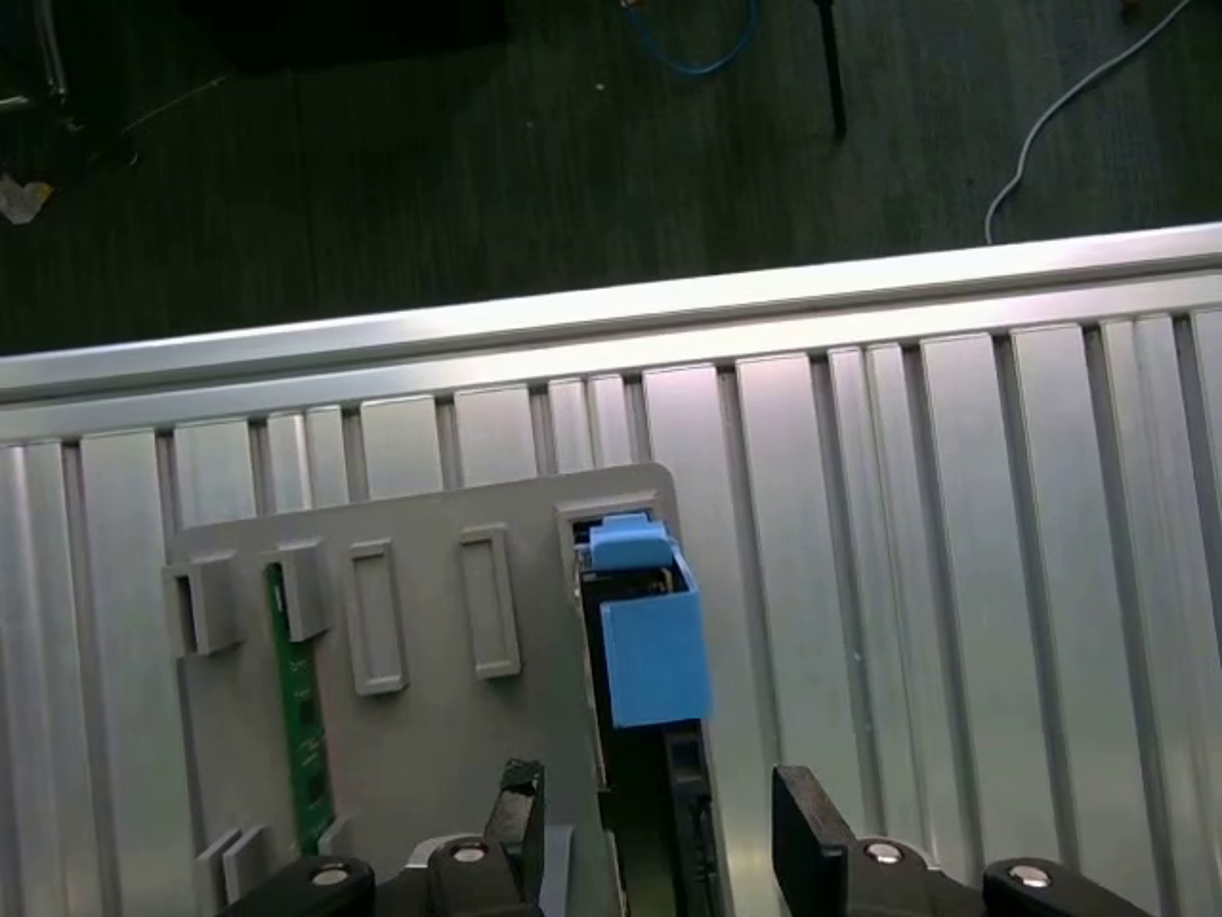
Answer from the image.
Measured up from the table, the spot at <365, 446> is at 0.000 m.
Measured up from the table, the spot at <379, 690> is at 0.019 m.
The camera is 0.316 m above the table.
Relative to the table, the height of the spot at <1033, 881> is 0.218 m.
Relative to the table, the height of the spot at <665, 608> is 0.158 m.
